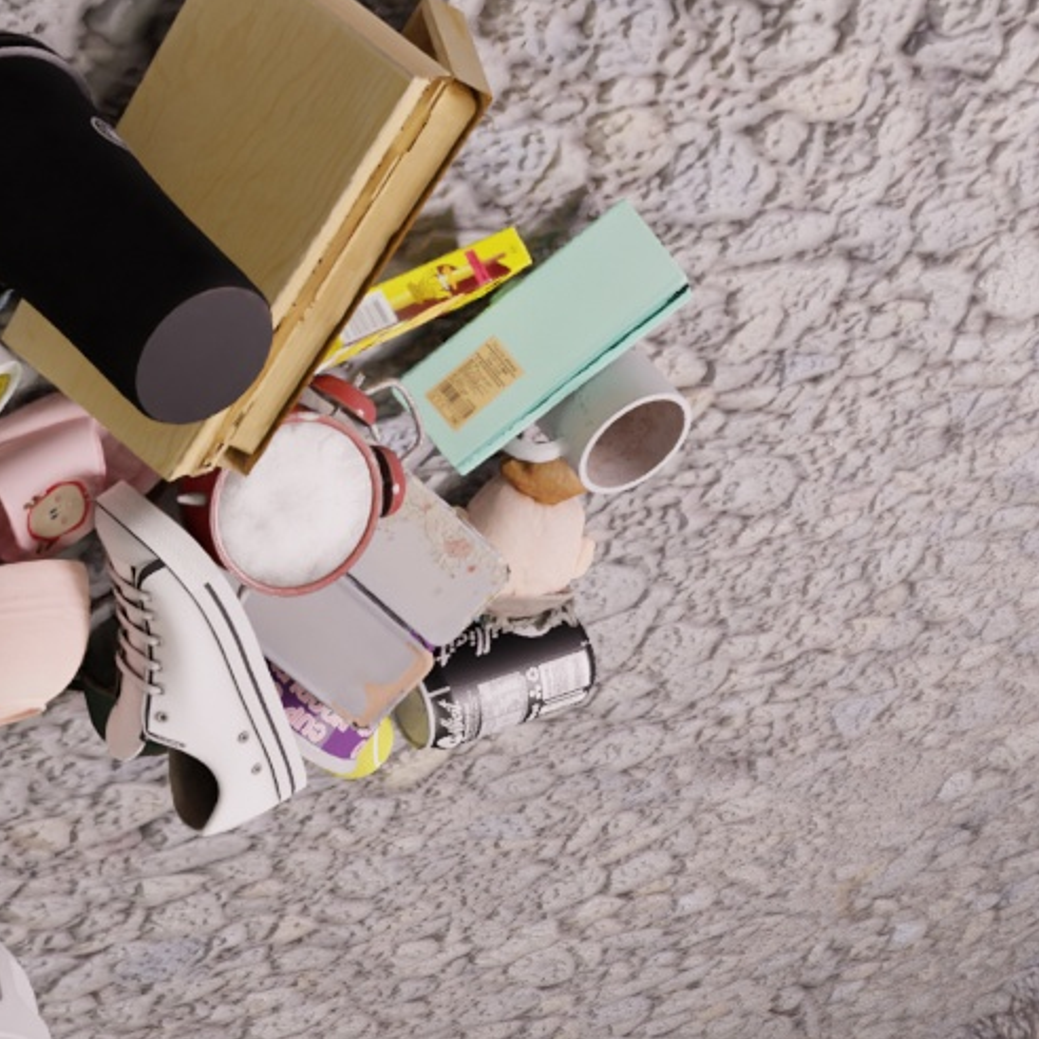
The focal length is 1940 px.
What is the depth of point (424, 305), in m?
1.104
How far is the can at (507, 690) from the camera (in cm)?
146.0
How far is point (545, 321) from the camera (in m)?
1.155
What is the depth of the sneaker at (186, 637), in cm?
113.7
